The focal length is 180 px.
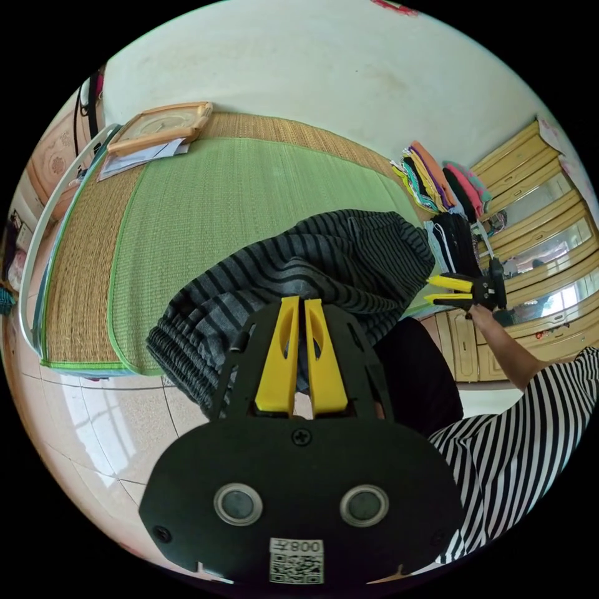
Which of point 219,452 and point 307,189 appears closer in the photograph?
point 219,452

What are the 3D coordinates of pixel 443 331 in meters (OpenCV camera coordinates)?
(1.483, 0.282, 1.494)

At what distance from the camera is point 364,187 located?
63.2cm

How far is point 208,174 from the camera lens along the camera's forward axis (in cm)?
38.3

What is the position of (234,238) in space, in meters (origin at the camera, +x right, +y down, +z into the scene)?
(-0.161, -0.154, 0.375)

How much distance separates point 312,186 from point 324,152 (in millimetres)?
288

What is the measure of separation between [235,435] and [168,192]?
0.561 m

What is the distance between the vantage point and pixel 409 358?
0.445 metres

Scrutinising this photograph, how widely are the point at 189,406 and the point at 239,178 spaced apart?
1.028 metres

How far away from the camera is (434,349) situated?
447mm

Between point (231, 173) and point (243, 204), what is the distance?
14.1cm

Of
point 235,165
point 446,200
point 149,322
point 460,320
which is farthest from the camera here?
point 460,320

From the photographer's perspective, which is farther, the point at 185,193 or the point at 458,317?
the point at 458,317

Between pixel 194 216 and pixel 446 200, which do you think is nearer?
pixel 194 216

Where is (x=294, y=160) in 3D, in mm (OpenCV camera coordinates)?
(-32, -530, 516)

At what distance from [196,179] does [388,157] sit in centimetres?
120.8

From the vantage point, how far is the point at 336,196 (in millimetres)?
544

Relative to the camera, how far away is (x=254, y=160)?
45.1 cm

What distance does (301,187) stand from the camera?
0.492m

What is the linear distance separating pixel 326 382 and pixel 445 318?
2.038 m

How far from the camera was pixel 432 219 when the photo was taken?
724 millimetres

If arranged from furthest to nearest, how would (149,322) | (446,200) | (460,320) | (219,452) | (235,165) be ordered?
(460,320), (446,200), (235,165), (149,322), (219,452)

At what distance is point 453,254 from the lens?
0.686m
